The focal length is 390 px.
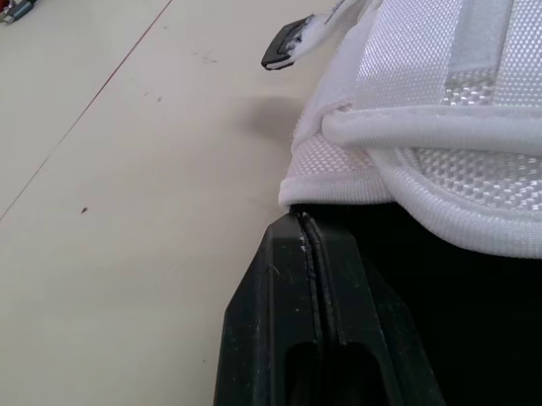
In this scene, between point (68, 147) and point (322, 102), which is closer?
point (322, 102)

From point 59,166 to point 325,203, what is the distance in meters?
0.137

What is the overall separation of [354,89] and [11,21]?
13.43 inches

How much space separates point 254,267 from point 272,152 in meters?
0.081

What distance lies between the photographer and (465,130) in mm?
65

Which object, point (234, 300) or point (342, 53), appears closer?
point (234, 300)

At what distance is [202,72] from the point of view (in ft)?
0.619

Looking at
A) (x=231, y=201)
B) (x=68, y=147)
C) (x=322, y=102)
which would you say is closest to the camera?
(x=322, y=102)

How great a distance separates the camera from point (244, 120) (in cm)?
15.9

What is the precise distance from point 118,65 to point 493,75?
0.202 metres

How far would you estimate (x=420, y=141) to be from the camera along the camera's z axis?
69 mm

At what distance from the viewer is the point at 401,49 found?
0.249ft

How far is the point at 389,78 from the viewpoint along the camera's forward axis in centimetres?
7.5

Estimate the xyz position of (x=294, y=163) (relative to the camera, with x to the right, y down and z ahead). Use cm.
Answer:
(0.5, -0.9, 9.2)

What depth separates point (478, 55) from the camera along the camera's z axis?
6.8 centimetres

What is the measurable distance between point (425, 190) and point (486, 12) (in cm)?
3.5

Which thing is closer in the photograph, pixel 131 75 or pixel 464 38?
pixel 464 38

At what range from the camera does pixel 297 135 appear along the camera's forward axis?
9.4cm

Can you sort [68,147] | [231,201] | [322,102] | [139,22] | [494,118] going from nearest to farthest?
[494,118] → [322,102] → [231,201] → [68,147] → [139,22]

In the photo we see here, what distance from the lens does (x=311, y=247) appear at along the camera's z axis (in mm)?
71

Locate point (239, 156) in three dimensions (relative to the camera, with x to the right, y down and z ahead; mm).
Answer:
(-12, -17, 146)

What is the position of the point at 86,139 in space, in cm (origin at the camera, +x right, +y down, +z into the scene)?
(-8.5, -2.9, 17.8)
